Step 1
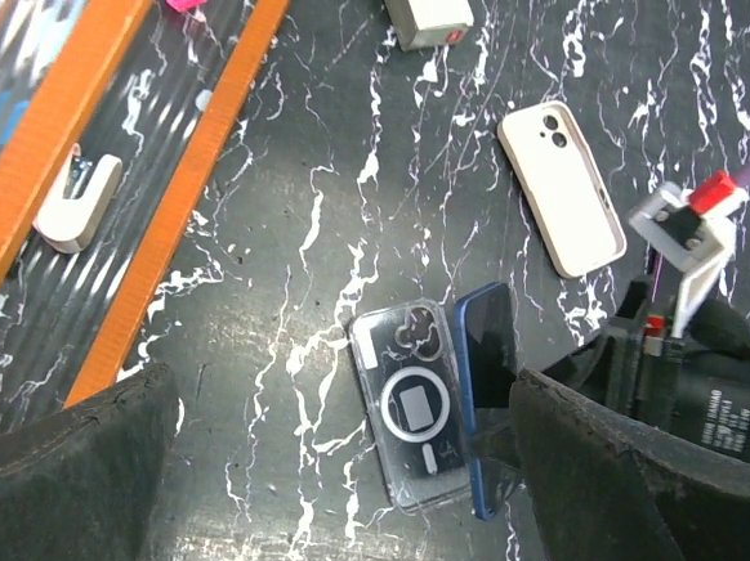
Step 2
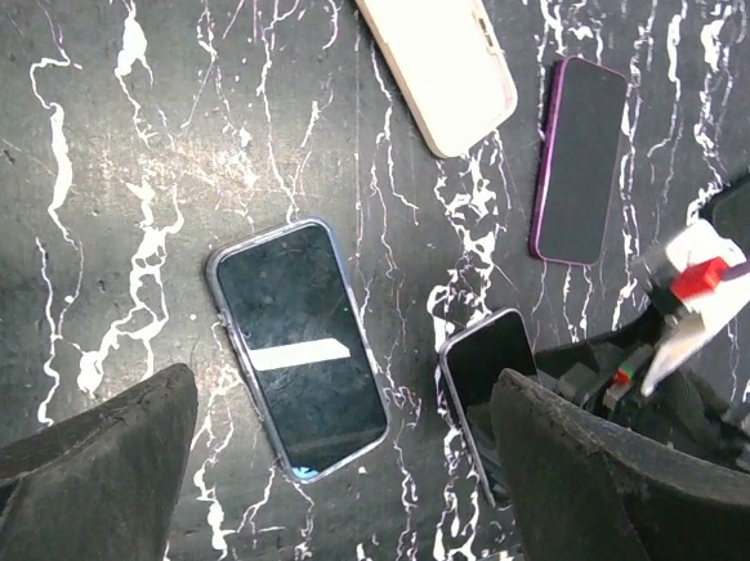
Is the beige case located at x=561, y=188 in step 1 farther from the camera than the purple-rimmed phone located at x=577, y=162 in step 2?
Yep.

